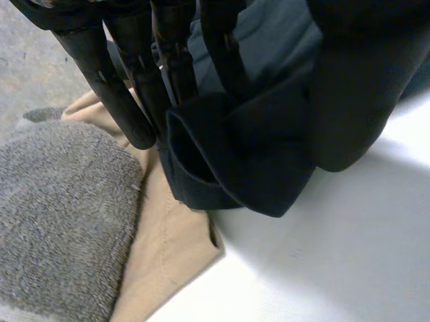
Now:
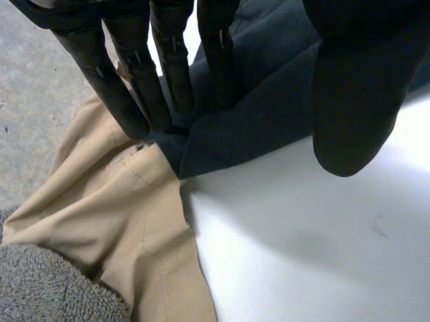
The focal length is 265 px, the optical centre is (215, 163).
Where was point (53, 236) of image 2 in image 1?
[93, 118]
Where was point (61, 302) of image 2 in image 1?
[94, 148]
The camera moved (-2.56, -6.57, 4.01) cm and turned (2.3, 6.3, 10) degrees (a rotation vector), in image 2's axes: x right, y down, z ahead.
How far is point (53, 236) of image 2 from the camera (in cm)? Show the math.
Same point in image 1: (93, 118)
Lens distortion: small
Corrected for the turn = (93, 118) rotated by (-2.3, -6.3, -10) degrees = (51, 152)
Parallax in y = 152 − 236 = -84 px
Pixels from centre = 152 − 163 = -11 px
Depth = (focal length × move down − pixels from centre × move ahead) / parallax = (265 × (-6.57) − (-11) × 4.01) / (-84) = (-1741.05 − (-44.11)) / (-84) = -1696.94 / (-84) = 20.2 cm
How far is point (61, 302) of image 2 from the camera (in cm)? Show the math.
Same point in image 1: (94, 148)
Lens distortion: small
Corrected for the turn = (94, 148) rotated by (-2.3, -6.3, -10) degrees = (57, 183)
Parallax in y = 183 − 302 = -119 px
Pixels from centre = 183 − 163 = 20 px
Depth = (focal length × move down − pixels from centre × move ahead) / parallax = (265 × (-6.57) − 20 × 4.01) / (-119) = (-1741.05 − 80.2) / (-119) = -1821.25 / (-119) = 15.3 cm
